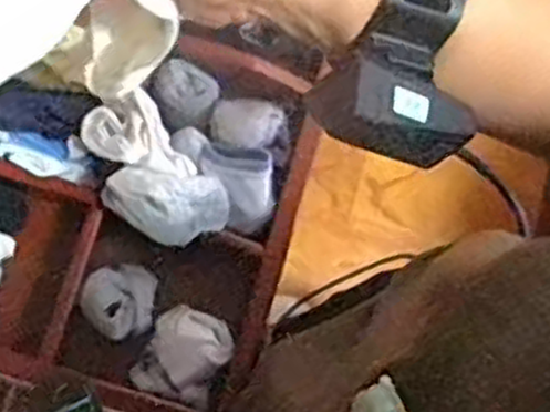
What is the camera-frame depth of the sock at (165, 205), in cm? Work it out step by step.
Edge pixels: (120, 167), (216, 234)
Physical size across the view ≈ 8.4 cm
Size in pixels = √((216 - 120)² + (234 - 167)²) = 117 px
Focal length ≈ 870 px
Depth = focal length · physical size / size in pixels = 870 · 8.4 / 117 = 62.5 cm
